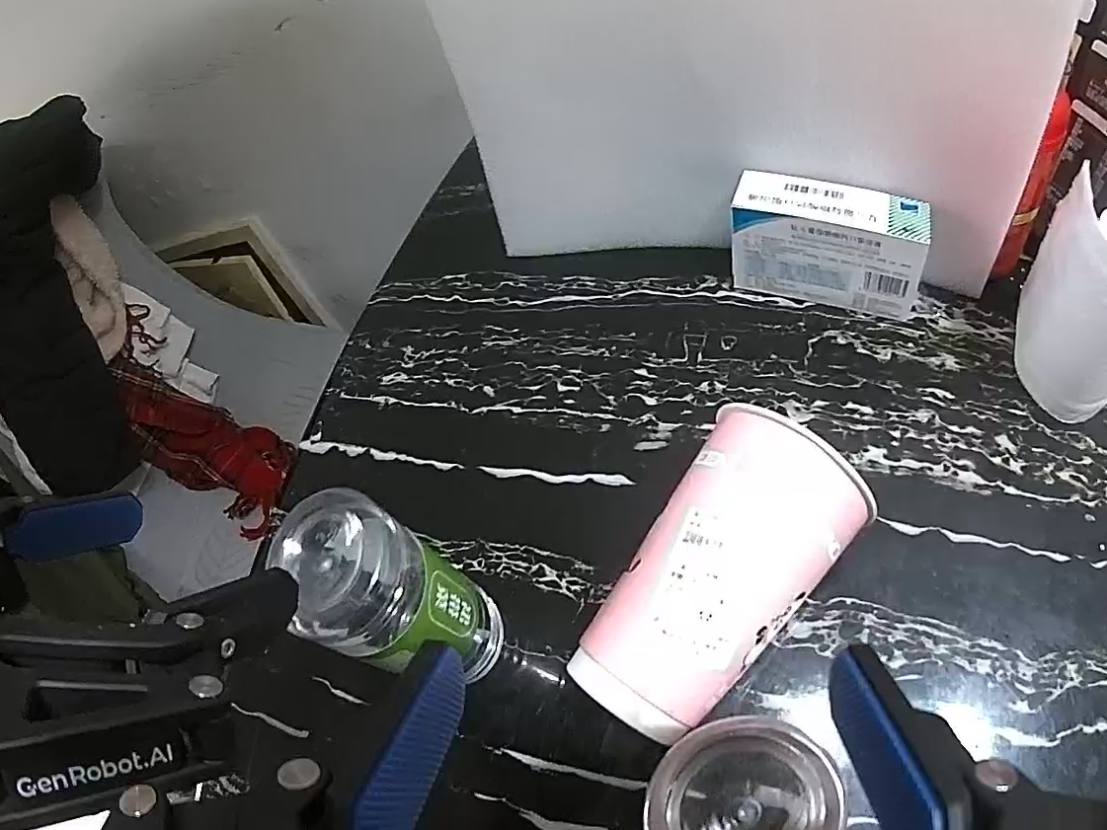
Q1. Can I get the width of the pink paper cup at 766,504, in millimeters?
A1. 68 millimeters

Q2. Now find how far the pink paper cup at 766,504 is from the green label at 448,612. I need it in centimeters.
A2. 13.7 centimeters

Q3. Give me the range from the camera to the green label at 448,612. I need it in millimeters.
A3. 239 millimeters

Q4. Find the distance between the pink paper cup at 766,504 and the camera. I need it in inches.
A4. 9.3 inches

